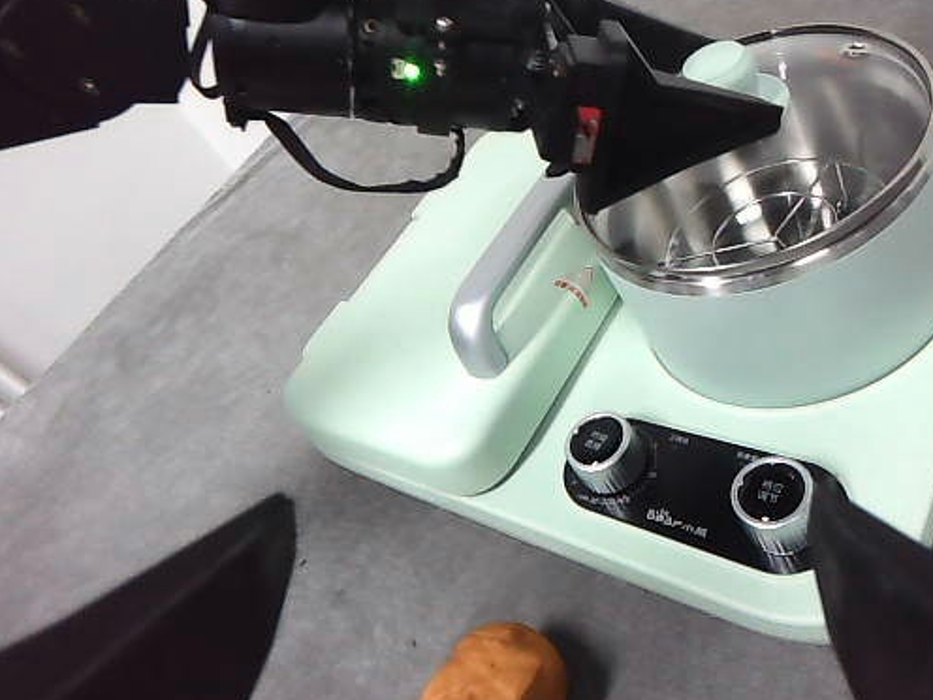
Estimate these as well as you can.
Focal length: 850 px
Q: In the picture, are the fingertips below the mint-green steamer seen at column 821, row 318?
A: yep
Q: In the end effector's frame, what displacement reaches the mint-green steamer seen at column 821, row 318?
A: right 0.106 m, down 0.050 m and forward 0.208 m
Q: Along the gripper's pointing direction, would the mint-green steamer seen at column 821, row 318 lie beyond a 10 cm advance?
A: yep
